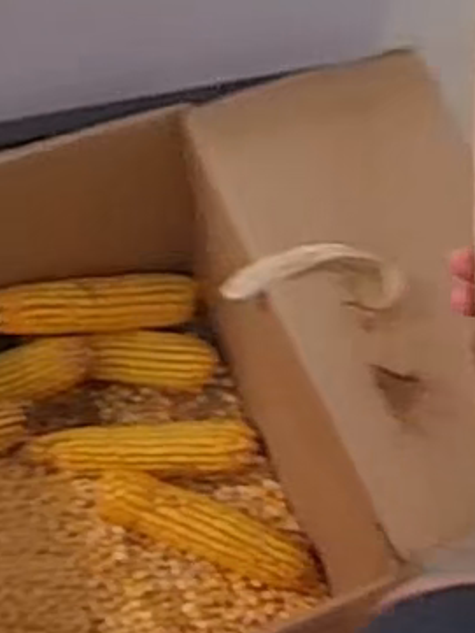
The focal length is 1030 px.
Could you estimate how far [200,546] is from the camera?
918 mm

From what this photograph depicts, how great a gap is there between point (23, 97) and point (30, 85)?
1.3 cm

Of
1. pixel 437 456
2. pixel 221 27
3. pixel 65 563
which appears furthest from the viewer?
pixel 221 27

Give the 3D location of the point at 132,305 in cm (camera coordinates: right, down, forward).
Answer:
(-9.9, -0.9, 98.2)

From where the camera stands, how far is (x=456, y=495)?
738 millimetres

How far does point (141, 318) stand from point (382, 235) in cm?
29.0

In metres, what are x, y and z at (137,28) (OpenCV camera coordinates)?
(-0.098, -0.276, 1.055)

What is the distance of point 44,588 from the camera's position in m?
0.882

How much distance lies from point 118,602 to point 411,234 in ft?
1.319

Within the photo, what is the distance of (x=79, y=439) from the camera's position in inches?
37.24

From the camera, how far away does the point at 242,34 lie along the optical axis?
1096 millimetres

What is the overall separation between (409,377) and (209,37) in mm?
503

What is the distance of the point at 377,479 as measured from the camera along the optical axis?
0.726 meters

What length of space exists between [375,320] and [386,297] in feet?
0.060

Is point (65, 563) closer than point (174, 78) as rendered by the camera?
Yes

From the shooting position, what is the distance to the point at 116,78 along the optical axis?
42.15 inches

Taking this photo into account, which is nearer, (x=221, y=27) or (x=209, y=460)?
(x=209, y=460)

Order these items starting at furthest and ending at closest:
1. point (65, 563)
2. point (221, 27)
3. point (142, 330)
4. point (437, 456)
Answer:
1. point (221, 27)
2. point (142, 330)
3. point (65, 563)
4. point (437, 456)

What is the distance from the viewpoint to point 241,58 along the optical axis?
1108 mm

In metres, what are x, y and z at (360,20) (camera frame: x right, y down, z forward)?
(0.125, -0.299, 1.116)

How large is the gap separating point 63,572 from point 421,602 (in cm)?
49.0

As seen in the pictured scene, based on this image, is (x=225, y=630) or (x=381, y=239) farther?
(x=225, y=630)

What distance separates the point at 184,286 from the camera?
3.389 feet
